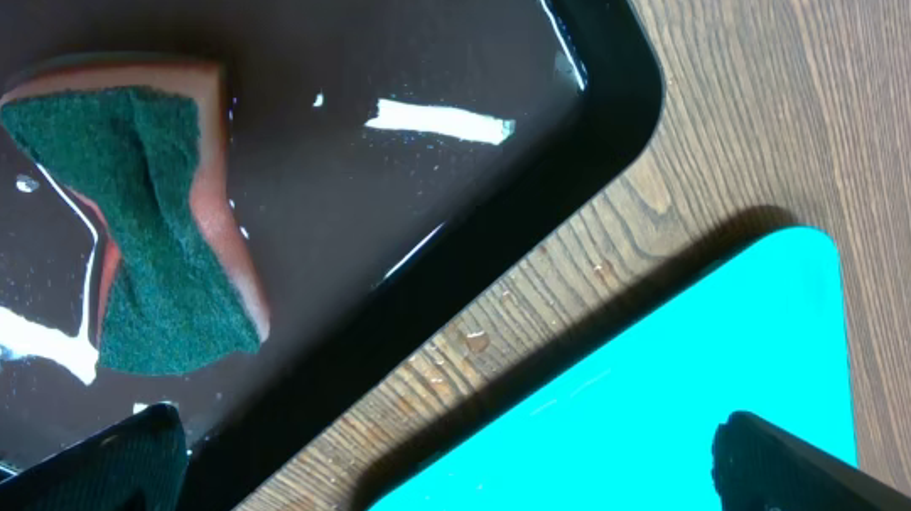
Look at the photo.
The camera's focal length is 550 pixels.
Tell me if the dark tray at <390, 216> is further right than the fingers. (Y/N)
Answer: N
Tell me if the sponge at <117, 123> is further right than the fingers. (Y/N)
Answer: N
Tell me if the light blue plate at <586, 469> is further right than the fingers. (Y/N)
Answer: Y
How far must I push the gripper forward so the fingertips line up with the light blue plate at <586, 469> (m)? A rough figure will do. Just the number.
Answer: 0.16
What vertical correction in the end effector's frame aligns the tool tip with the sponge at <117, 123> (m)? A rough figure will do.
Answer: 0.04 up
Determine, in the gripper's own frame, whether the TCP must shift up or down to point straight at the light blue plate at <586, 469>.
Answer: down
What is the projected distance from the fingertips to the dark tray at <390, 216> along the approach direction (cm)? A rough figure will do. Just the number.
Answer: 12
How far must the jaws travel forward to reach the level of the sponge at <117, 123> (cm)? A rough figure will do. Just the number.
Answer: 7
